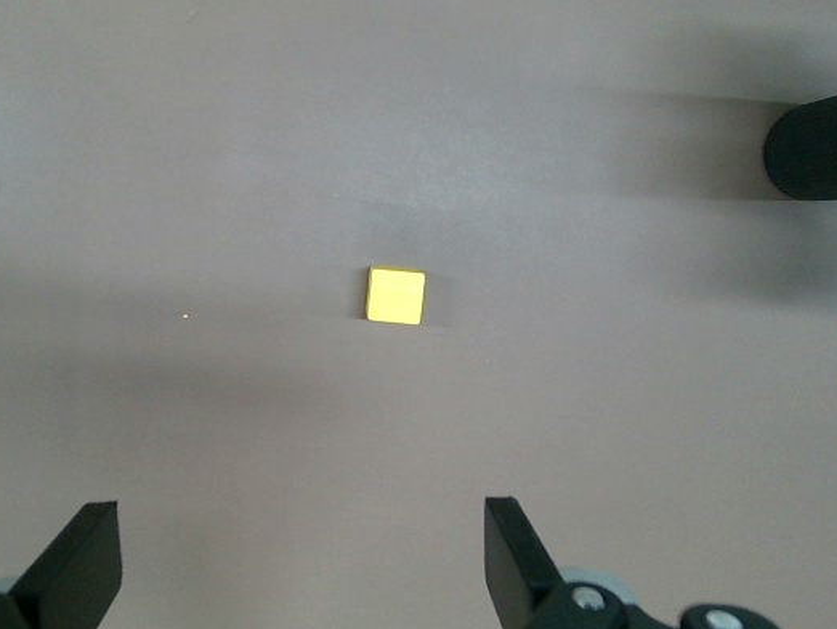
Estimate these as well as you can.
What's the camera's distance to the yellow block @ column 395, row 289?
23.0 in.
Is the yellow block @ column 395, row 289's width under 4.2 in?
Yes.
